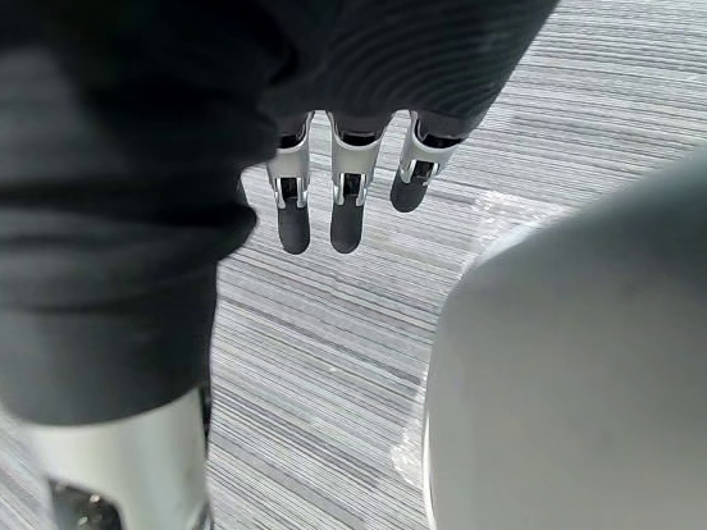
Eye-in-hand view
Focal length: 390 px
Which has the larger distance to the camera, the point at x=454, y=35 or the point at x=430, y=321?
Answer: I'd go with the point at x=430, y=321.
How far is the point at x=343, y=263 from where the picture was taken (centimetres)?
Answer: That's 58.2 cm.
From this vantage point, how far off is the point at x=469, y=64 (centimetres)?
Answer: Roughly 7.6 cm.
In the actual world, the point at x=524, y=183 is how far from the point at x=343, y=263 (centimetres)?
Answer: Looks like 26.4 cm.
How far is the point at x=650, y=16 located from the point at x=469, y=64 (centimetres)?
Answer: About 61.2 cm, straight-line.
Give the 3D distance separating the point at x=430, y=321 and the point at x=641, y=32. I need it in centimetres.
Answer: Approximately 44.5 cm.
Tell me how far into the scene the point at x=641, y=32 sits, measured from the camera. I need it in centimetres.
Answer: Roughly 50.2 cm.
